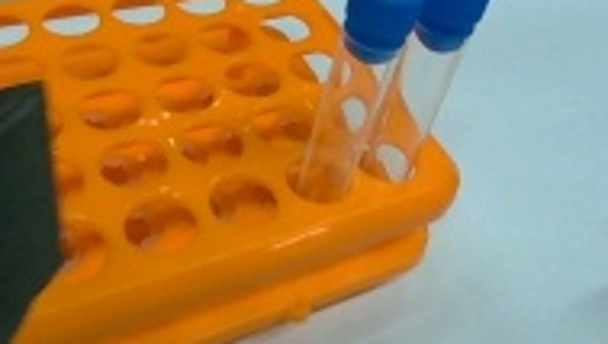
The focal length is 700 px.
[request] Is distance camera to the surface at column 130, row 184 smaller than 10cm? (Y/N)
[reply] N
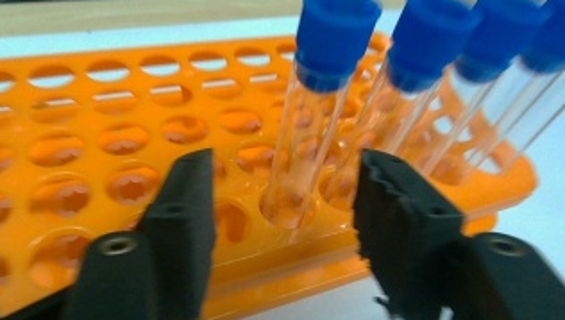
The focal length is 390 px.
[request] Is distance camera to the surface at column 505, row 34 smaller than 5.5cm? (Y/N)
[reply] N
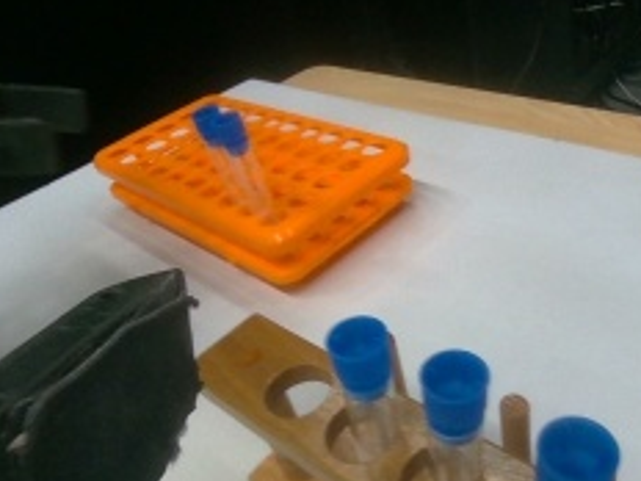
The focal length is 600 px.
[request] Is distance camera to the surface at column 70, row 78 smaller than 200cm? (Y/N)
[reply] Y
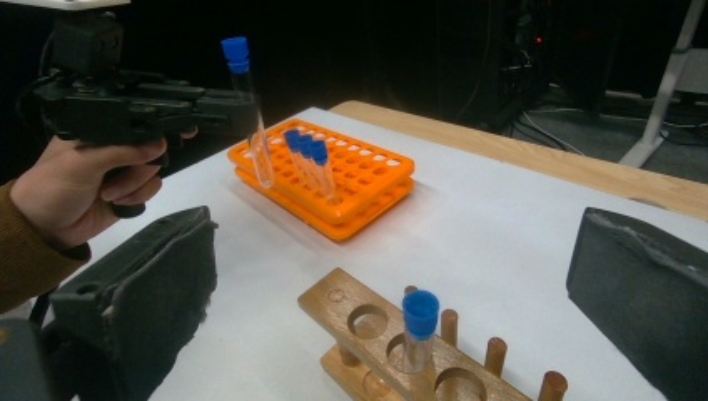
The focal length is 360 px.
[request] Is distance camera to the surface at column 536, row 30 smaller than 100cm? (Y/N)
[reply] N
